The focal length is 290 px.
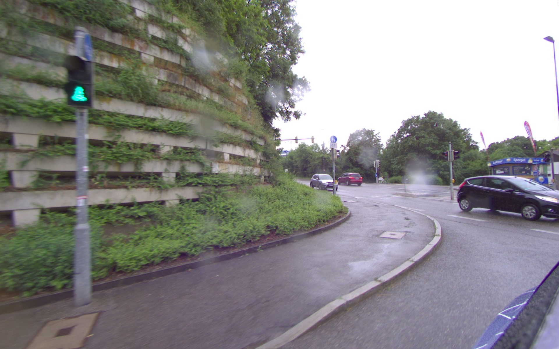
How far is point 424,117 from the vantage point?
51709 millimetres

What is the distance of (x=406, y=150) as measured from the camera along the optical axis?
56.6m

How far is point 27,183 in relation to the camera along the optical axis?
4525mm

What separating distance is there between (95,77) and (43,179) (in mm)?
2639

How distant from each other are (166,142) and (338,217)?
5481 millimetres

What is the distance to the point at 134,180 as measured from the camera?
19.1 ft

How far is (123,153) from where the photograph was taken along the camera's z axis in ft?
18.3

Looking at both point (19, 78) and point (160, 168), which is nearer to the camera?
point (19, 78)

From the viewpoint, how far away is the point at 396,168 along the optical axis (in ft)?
177

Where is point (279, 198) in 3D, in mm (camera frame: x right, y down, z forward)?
(103, 832, 9222)

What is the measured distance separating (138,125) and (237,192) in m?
2.68

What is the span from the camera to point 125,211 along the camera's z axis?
17.6ft

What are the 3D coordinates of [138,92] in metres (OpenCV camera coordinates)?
(-2.94, -1.63, 6.20)

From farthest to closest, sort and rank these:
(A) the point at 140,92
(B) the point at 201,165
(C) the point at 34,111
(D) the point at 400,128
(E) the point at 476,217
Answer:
(D) the point at 400,128 → (E) the point at 476,217 → (B) the point at 201,165 → (A) the point at 140,92 → (C) the point at 34,111

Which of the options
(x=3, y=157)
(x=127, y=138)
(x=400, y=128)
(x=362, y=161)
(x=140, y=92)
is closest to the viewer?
(x=3, y=157)

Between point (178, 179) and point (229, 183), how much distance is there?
1.41m

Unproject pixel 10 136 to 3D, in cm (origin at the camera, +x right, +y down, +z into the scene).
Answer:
(-437, -54, 476)

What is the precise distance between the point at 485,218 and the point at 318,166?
4946cm

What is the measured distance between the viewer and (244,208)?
6.70 m

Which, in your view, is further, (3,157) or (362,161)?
(362,161)

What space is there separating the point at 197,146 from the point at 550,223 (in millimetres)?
10596

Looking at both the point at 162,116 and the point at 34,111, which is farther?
the point at 162,116

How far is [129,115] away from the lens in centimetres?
608
